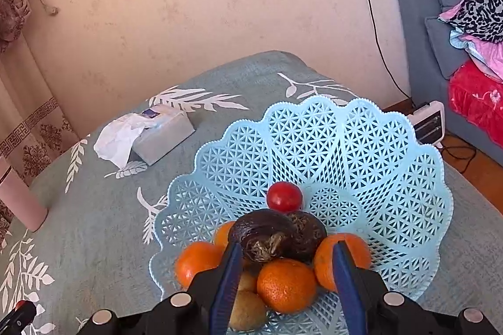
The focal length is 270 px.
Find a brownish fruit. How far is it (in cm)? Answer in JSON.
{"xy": [247, 310], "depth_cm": 14.3}
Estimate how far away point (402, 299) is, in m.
0.074
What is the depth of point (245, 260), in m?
0.178
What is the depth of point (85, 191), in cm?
38.3
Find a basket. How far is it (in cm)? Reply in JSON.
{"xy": [332, 156], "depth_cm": 24.1}
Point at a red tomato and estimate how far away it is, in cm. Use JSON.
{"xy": [284, 196], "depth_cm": 21.6}
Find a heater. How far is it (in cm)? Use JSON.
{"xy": [427, 124], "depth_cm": 114.6}
